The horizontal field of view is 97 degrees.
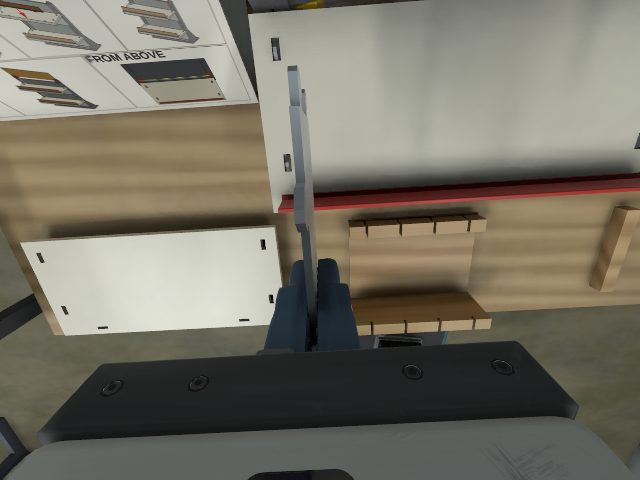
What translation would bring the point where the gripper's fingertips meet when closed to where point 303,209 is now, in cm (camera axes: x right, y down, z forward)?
(-0.2, -2.8, -8.4)

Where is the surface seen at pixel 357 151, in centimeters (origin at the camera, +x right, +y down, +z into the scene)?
(3.6, -8.6, 27.3)

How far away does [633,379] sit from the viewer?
1523mm

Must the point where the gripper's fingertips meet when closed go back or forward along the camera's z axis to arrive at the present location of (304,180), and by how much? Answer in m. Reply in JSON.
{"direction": "back", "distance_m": 0.071}

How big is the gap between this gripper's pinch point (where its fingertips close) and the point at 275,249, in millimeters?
268

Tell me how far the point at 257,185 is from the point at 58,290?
1.187 feet

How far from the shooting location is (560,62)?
0.246 metres

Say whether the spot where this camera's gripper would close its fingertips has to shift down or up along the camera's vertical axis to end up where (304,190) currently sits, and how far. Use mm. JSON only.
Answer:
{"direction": "up", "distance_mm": 35}

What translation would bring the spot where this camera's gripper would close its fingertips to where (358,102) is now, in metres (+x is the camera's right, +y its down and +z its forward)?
(0.038, -0.146, 0.095)

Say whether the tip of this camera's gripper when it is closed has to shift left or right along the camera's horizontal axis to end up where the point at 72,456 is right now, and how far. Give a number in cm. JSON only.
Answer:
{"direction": "left", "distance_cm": 4.3}

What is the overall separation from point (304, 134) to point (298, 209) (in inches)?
1.61

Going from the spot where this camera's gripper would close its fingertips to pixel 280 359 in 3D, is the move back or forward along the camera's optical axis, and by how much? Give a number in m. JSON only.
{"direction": "back", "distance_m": 0.091}

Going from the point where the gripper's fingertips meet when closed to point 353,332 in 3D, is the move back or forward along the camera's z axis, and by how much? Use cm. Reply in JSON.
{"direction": "back", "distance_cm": 6.4}

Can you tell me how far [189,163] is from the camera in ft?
1.345

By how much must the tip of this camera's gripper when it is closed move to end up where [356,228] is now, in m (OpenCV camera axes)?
(0.056, -0.037, 0.252)

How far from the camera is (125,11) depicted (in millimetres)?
245

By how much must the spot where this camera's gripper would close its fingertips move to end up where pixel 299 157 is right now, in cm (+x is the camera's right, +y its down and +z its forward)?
(-0.4, -4.6, -7.3)

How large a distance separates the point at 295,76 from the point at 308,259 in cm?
5.9

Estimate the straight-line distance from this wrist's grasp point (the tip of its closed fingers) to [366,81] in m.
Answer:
0.189

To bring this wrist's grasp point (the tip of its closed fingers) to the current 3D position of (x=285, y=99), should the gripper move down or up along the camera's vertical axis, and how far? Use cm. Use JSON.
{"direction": "up", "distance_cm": 14.8}
